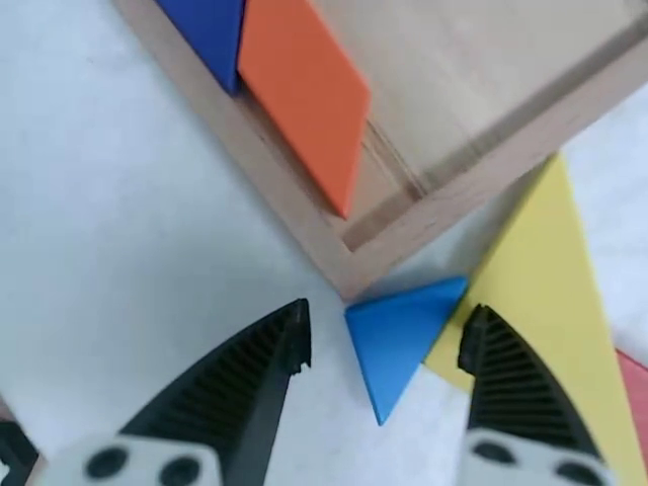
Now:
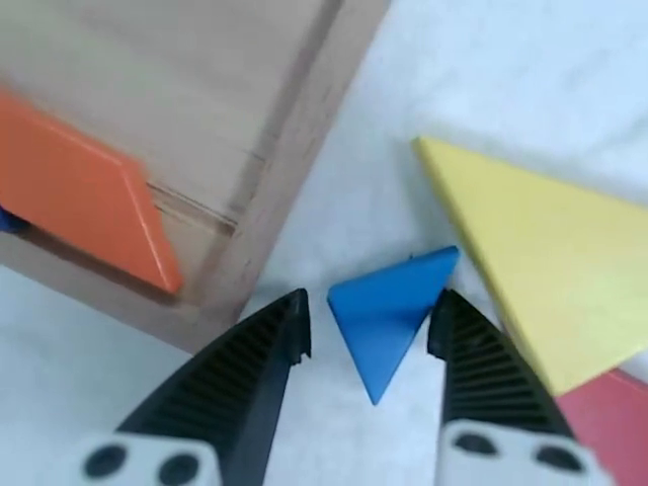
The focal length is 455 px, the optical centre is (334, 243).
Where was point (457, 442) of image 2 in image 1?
on the gripper
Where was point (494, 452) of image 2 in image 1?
on the gripper
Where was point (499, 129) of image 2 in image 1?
out of view
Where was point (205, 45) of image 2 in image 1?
out of view
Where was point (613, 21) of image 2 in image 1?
out of view
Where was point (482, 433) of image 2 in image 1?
on the gripper
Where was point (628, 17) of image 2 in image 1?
out of view
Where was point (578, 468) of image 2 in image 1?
on the gripper
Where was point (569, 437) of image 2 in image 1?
on the gripper
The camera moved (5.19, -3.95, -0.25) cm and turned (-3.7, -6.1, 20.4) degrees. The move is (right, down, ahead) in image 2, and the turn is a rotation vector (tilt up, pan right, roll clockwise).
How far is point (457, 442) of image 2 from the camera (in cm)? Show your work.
Match in image 1: it moves with the camera, so can't triangulate
Depth: about 7.5 cm
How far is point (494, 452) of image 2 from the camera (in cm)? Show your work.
Match in image 1: it moves with the camera, so can't triangulate
Depth: about 7.4 cm
